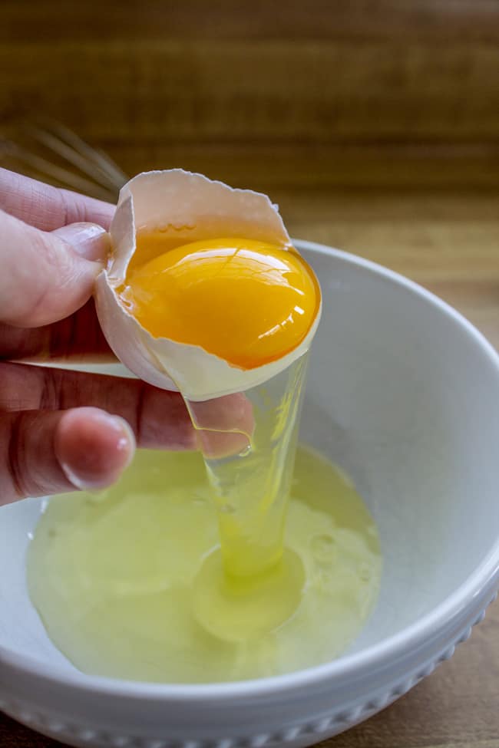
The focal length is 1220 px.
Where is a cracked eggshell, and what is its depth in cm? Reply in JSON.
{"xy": [183, 224], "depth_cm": 26.7}
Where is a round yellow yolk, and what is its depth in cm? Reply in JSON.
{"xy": [226, 298], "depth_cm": 24.5}
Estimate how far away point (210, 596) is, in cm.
28.5
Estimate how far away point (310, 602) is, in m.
0.282
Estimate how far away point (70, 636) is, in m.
0.271
